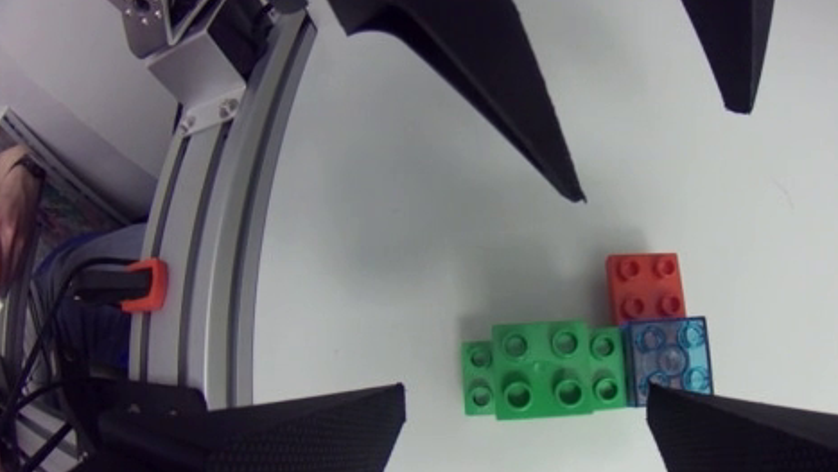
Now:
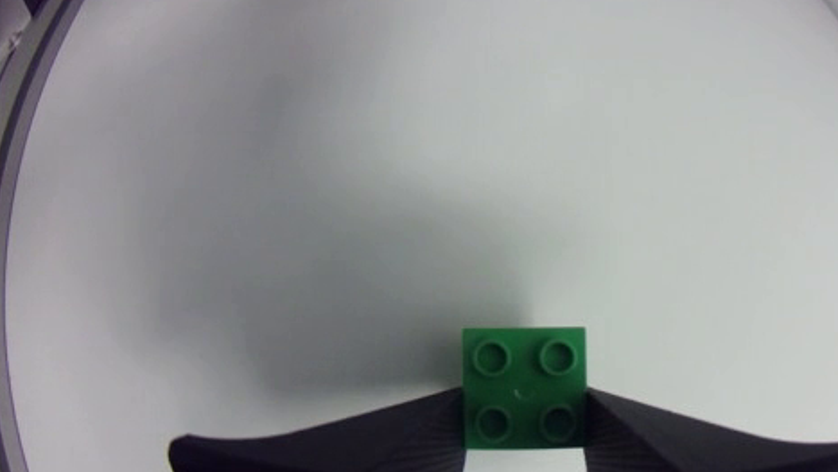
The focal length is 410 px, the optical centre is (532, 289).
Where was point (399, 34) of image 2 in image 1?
[695, 253]
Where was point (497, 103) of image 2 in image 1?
[763, 335]
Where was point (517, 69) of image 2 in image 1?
[779, 299]
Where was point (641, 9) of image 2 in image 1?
out of view
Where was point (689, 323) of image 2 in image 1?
out of view
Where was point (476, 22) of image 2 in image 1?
[752, 243]
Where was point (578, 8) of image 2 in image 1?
[823, 220]
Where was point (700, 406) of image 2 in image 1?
out of view
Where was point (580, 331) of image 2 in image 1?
moved
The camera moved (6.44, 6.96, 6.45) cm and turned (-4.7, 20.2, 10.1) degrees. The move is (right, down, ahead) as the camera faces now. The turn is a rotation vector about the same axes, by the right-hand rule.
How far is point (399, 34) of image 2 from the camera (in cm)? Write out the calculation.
Same point in image 1: (695, 253)
Lens distortion: too large to triangulate
Estimated depth: about 15.0 cm
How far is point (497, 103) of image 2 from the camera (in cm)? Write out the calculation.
Same point in image 1: (763, 335)
Lens distortion: too large to triangulate
Estimated depth: about 15.7 cm
